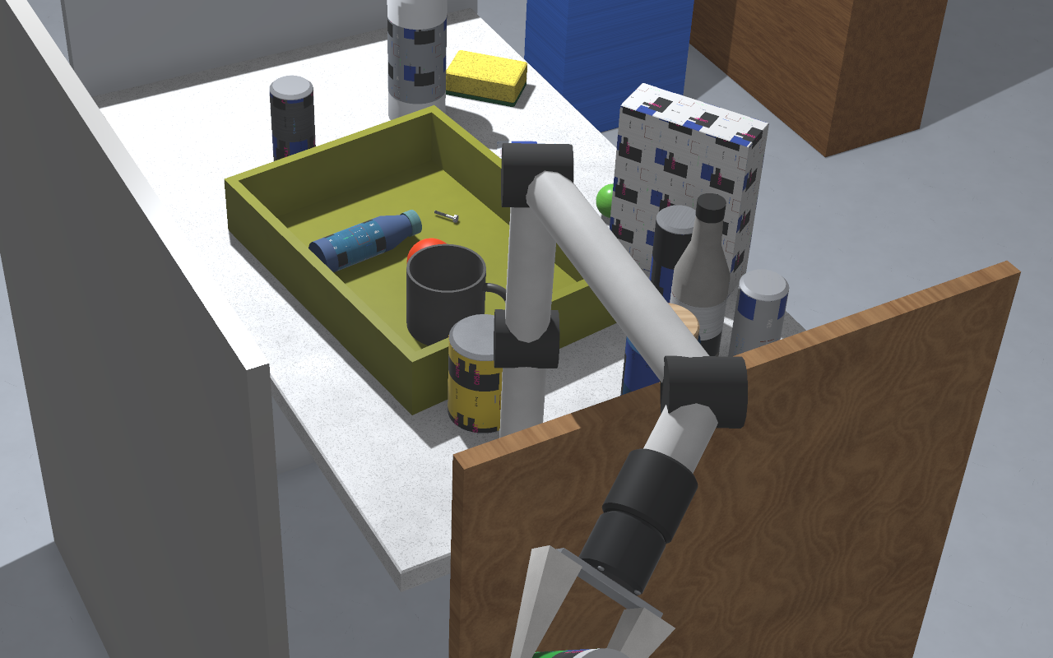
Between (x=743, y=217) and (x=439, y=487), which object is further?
(x=743, y=217)

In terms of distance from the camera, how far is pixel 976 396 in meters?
1.751

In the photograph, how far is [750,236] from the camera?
80.14 inches

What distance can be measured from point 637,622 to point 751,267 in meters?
2.190

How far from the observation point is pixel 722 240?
1.990 metres

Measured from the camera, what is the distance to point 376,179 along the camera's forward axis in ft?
7.182

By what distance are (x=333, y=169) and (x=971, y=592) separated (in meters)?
1.299

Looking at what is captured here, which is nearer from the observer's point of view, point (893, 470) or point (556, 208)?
point (556, 208)

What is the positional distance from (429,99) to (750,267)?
129.4 cm

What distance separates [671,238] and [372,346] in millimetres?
350

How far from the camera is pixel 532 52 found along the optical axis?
370.7cm

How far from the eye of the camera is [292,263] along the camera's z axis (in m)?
1.976

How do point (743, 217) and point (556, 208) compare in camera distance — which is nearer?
point (556, 208)

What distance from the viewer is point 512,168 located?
4.895 feet

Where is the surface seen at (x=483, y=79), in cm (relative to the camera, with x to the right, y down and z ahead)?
(-5.8, -33.4, 232.6)

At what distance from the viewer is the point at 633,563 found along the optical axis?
1.274 metres

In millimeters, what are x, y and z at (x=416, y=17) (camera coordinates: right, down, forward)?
(-138, -391, 2182)
